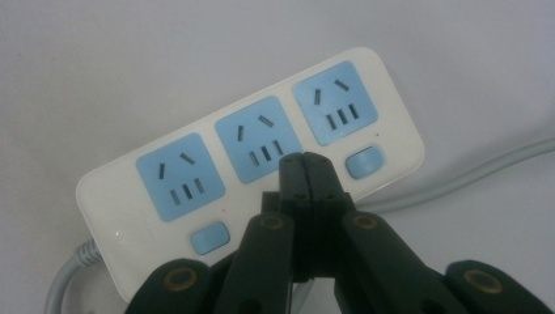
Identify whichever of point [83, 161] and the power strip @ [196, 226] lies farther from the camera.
Point [83, 161]
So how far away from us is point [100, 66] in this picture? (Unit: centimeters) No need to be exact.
17 centimeters
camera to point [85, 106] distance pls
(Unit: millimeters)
166 millimeters
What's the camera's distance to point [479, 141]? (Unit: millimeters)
175 millimeters
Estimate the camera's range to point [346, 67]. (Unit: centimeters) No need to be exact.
14 centimeters
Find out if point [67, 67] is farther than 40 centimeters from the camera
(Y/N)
N
